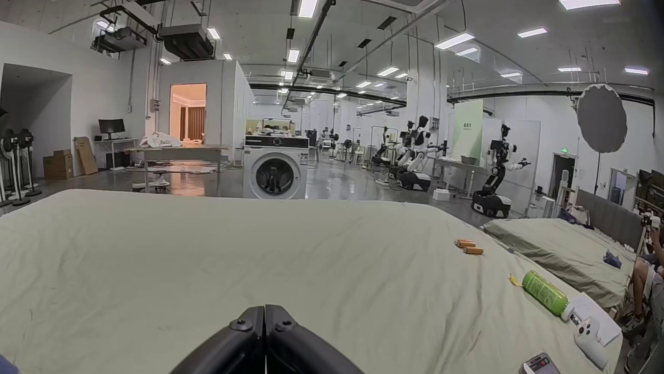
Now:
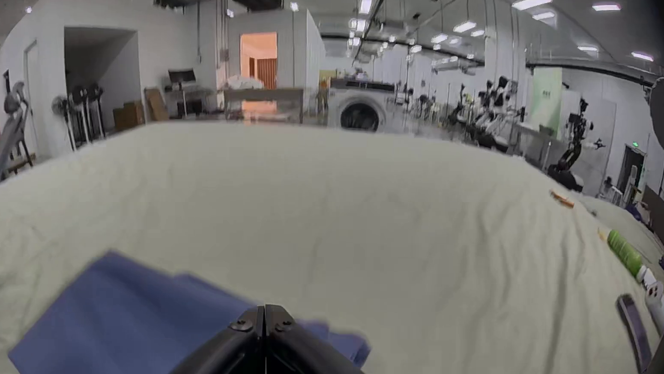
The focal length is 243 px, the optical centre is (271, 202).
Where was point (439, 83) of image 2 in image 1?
[363, 126]
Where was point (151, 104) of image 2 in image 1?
[80, 154]
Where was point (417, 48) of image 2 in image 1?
[343, 94]
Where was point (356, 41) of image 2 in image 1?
[284, 90]
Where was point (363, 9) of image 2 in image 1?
[292, 59]
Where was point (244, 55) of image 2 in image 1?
[175, 105]
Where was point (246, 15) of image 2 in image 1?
[179, 64]
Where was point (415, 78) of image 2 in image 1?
[340, 123]
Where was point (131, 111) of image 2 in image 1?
[60, 160]
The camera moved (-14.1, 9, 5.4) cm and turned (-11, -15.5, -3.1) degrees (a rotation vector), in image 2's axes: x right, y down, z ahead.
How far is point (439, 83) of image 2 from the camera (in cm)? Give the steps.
Match in image 1: (363, 126)
Lens distortion: too large to triangulate
Depth ≈ 615.1 cm
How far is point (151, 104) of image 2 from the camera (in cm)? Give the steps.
Match in image 1: (80, 154)
Lens distortion: too large to triangulate
Depth ≈ 486.6 cm
